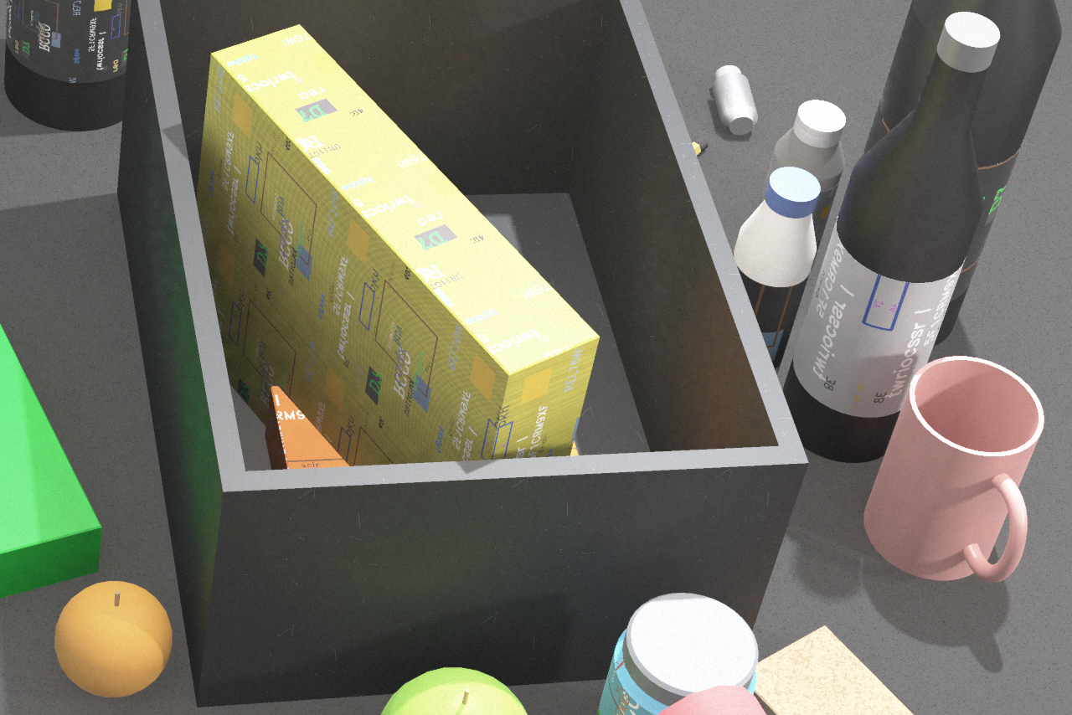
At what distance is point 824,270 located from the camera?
160.9cm

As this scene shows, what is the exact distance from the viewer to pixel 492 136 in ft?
5.742

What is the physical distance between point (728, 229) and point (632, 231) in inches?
6.00

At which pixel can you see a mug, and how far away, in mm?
(950,486), 1562 mm

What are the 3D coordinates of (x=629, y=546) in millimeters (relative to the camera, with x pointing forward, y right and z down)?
(1446, 48, 97)

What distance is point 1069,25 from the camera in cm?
202.0

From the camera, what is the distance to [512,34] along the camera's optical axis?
1693mm

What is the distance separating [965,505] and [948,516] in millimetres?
13

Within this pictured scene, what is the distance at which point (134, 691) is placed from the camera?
1447 mm

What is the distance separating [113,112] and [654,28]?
395mm

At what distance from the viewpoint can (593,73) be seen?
5.673 ft

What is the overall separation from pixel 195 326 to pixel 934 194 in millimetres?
413

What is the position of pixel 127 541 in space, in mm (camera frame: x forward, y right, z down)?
(1540, -225, 101)

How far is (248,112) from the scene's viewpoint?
1.499 meters

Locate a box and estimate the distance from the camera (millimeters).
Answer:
(372, 276), 1450 millimeters

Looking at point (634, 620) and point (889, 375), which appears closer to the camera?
point (634, 620)

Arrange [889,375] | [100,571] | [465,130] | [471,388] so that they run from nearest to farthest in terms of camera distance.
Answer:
[471,388] < [100,571] < [889,375] < [465,130]

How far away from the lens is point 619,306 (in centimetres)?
169.9

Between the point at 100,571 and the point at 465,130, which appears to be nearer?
the point at 100,571
